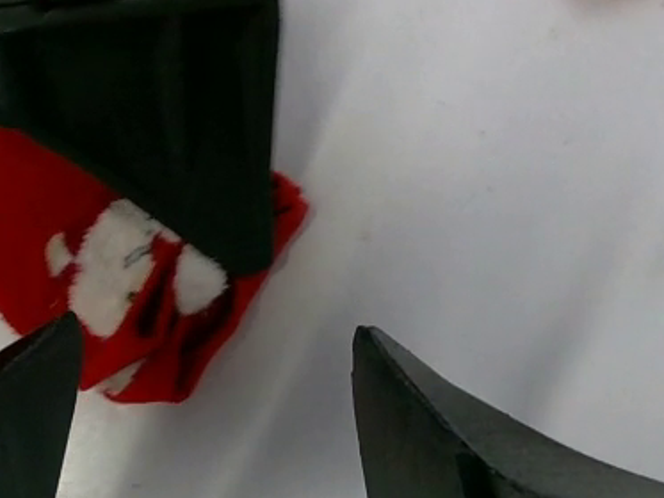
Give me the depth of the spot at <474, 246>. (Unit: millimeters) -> 231mm
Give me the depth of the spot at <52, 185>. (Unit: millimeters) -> 202mm
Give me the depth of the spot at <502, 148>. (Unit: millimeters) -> 239mm
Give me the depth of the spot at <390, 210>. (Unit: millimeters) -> 228mm
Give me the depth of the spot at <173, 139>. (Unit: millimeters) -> 162mm
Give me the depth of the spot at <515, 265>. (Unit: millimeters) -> 232mm
